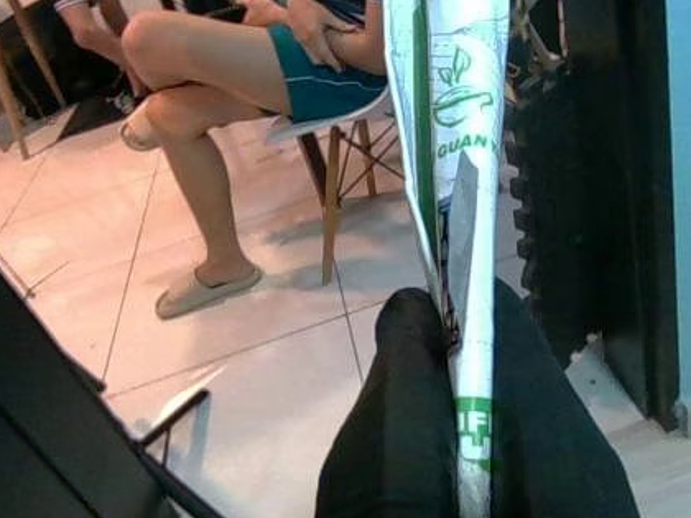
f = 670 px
Report the depth value at the wrapper located at (448,60). Report lengths in metres. Answer in JSON.
=> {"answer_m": 0.106}
Let me know the depth of the surface at (486,487). Report lengths in metres. Answer in JSON.
=> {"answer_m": 0.068}
How far away does the surface at (160,56) sit from the point where this was shot? Report lengths in metres. Answer in JSON.
=> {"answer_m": 1.209}
Which of the two, the surface at (604,309) or the surface at (336,479), is further from the camera? Answer in JSON.
=> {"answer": "surface at (604,309)"}
Depth-wise, which is further back, the surface at (443,476) or the surface at (198,163)? Answer in JSON.
=> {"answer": "surface at (198,163)"}
How far into the scene is the surface at (311,283), counting from the camera? Report lengths in metres. Answer in JSON.
=> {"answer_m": 1.561}
